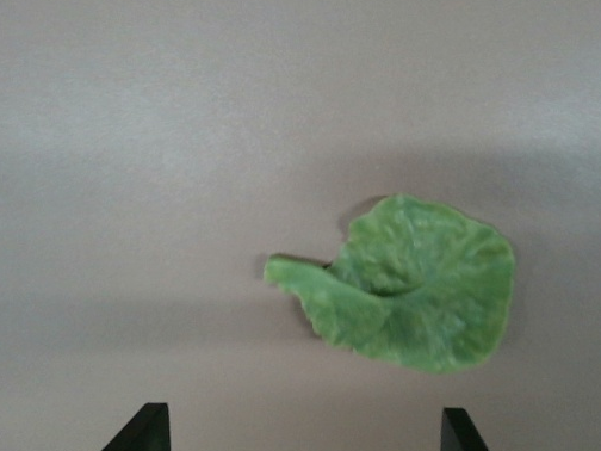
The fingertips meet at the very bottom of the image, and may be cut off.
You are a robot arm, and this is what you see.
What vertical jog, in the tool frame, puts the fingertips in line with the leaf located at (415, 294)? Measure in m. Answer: It's 0.028 meters up.
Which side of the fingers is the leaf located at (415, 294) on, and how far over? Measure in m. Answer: Roughly 0.059 meters to the right.
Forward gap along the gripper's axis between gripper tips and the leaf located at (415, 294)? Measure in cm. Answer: I'd say 11.8 centimeters.
